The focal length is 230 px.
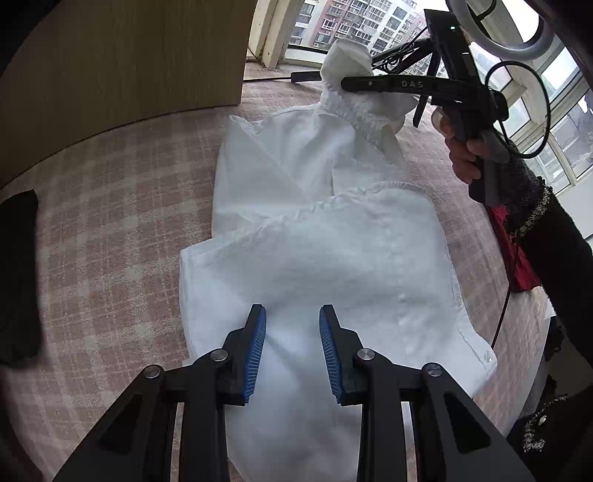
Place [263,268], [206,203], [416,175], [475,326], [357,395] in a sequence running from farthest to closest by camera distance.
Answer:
[416,175], [475,326], [206,203], [263,268], [357,395]

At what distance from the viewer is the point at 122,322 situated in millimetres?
115

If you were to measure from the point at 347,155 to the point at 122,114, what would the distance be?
0.25 m

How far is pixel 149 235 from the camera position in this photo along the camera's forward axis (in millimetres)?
141

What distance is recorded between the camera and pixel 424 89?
5.83 inches

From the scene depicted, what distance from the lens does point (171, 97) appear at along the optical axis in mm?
177

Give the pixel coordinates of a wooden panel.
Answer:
[130,56]

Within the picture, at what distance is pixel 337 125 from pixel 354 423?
0.26 meters

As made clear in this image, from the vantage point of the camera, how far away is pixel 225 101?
0.20m

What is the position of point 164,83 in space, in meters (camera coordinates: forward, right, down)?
(0.159, -0.131, -0.171)

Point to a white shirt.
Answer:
[334,260]

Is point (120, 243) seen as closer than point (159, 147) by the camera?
Yes

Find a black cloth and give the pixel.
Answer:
(19, 278)

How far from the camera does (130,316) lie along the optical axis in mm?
118

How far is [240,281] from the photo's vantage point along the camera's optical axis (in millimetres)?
128

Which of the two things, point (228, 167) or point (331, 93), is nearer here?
point (228, 167)

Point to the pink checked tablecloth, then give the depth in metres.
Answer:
(111, 230), 0.133 metres

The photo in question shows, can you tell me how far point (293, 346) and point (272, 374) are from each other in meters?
0.02

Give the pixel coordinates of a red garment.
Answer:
[515, 260]

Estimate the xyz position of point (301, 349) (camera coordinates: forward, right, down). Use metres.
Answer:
(0.116, 0.005, 0.054)

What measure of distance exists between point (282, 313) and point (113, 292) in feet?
0.39

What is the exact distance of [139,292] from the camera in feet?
0.41
